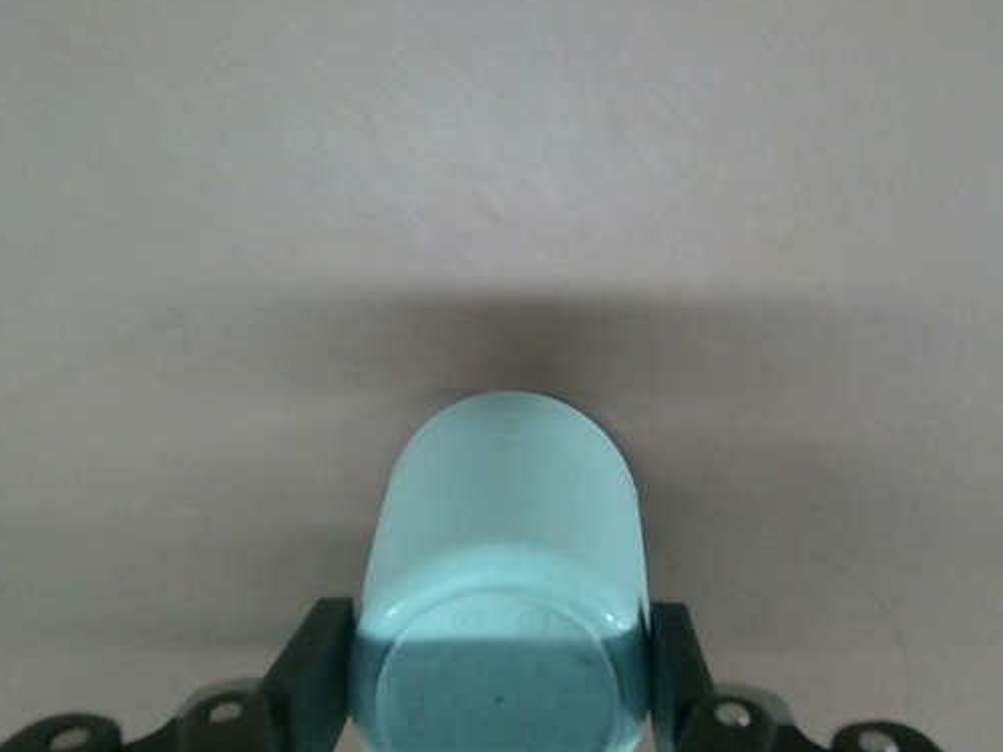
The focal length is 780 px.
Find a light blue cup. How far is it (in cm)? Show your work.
Pixel: (501, 632)
Edge pixels: (362, 609), (646, 609)
Apparent span = 646 − 362 = 284 px
Real span ≈ 5.2 cm
Distance = focal length × real span ÷ apparent span = 780 × 5.2 ÷ 284 = 14.3 cm
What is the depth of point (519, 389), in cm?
22.6
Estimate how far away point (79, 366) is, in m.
0.220
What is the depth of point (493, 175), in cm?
21.7
